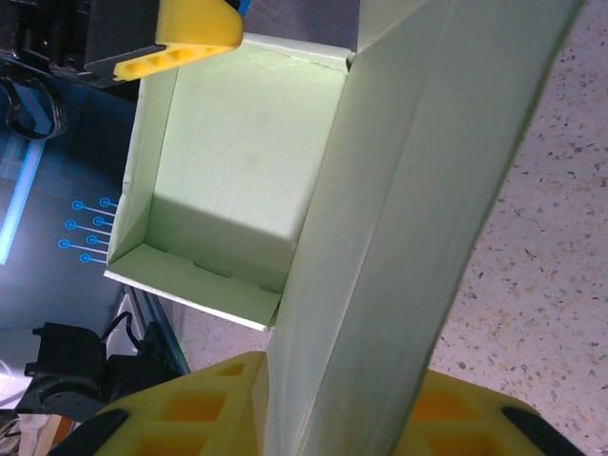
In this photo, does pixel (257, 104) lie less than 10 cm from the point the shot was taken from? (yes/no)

no

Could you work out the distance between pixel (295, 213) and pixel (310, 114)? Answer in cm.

6.0 cm

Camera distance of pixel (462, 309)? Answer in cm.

20.0 cm

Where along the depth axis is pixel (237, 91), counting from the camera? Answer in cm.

21.3 cm

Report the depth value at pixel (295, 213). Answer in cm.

23.4 cm

